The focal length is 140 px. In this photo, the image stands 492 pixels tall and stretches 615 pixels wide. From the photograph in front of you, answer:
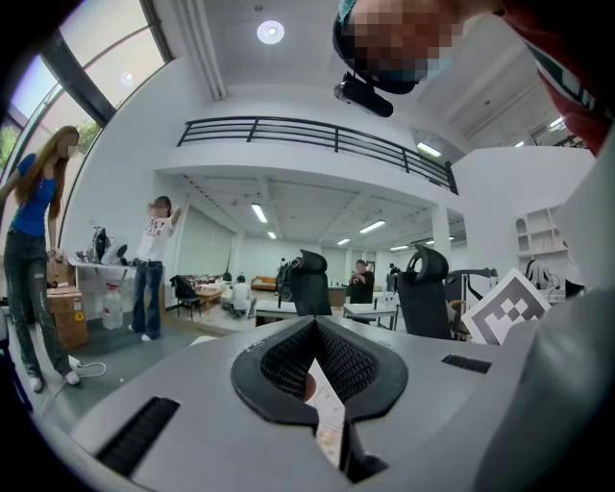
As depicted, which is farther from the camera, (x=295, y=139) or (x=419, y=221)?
(x=419, y=221)

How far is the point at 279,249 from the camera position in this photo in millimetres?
6129

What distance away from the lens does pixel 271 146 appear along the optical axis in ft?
6.03

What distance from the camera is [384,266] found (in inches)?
262.21

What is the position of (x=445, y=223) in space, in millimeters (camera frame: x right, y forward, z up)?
(2500, 2137, 409)

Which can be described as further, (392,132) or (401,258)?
(401,258)

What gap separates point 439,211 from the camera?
2174 mm

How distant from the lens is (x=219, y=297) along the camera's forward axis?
129.73 inches

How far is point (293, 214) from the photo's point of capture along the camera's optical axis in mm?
4104

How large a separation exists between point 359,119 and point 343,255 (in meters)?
5.33

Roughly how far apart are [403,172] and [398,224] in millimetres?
2325

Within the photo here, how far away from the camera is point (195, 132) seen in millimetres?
1906

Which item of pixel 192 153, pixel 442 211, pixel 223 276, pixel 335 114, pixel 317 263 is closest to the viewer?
pixel 317 263

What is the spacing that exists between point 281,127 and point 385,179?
6.568ft

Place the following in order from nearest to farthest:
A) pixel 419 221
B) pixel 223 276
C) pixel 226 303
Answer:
1. pixel 226 303
2. pixel 419 221
3. pixel 223 276

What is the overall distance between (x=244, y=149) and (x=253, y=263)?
16.133 feet

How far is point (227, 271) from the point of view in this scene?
5248 mm

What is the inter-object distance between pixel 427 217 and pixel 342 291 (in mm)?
3135

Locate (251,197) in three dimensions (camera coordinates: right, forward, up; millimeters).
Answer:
(-1433, 3197, 1132)

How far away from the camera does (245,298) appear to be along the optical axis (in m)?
2.76

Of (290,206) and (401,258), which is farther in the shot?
(401,258)

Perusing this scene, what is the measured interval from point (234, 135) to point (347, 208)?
9.033 ft

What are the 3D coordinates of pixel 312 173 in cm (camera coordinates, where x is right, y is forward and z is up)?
(1.3, 192.7, 101.6)
